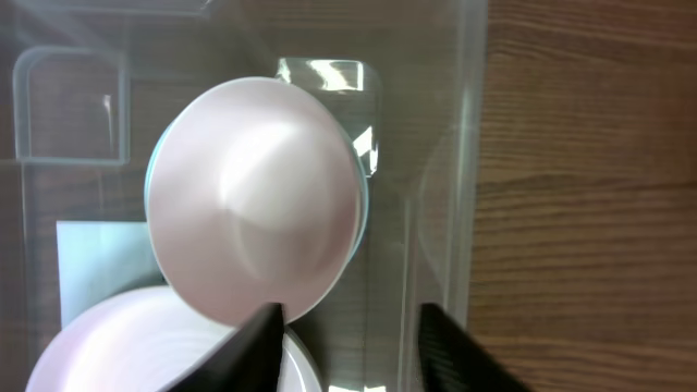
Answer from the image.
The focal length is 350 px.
Counting only the direction the gripper points, the container at (110, 61) is ahead of the jaw tips by 181 millimeters.
The side of the gripper that the container at (110, 61) is on is the left.
In the wrist camera image, the vertical offset of the container at (110, 61) from the gripper's pointing line is 55 millimeters up.
